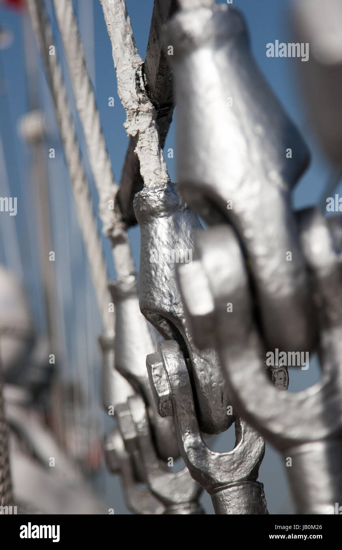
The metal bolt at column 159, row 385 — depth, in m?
Approximately 0.81m.
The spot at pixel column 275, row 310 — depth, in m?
Approximately 0.59m.
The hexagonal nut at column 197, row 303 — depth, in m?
Approximately 0.61m.
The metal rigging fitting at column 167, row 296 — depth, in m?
Approximately 0.83m.
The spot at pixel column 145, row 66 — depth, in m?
Approximately 0.90m.
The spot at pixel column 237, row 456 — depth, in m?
Approximately 0.85m.
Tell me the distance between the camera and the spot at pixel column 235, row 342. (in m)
Estimated at 0.60m.
